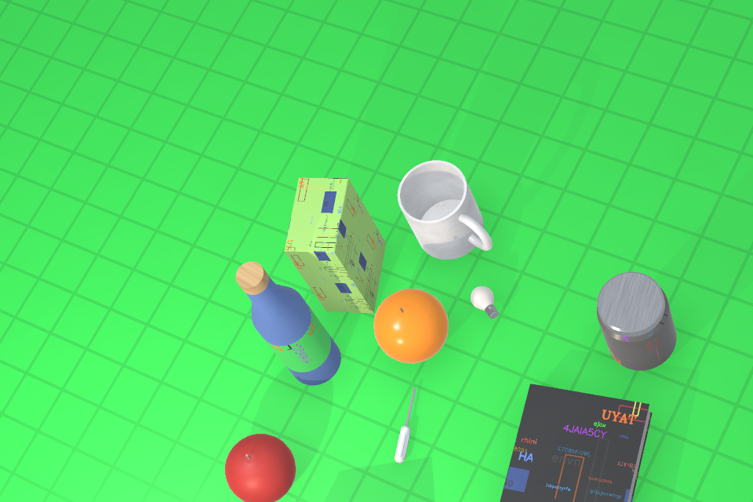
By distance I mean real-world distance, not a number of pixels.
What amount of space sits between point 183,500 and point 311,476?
0.149 meters

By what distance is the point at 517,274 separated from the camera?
1.863 m

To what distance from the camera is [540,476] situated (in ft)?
5.651

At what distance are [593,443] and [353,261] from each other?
12.87 inches

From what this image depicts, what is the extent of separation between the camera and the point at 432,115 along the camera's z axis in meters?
1.986

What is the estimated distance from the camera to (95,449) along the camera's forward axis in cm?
190.5

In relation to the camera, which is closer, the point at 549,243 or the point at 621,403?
the point at 621,403

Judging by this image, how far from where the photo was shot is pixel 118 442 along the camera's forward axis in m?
1.901

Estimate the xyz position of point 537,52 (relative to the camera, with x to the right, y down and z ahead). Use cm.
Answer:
(19.4, -23.9, 198.7)

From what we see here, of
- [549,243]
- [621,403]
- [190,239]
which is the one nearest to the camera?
[621,403]

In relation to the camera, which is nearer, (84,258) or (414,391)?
(414,391)

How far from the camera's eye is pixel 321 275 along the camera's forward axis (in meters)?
1.812

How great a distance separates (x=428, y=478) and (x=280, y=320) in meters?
0.238

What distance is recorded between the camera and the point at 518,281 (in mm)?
1859

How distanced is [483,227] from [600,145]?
0.165 meters

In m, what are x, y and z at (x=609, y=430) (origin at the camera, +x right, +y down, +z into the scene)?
(0.244, 0.187, 1.725)

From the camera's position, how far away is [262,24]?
2.115m
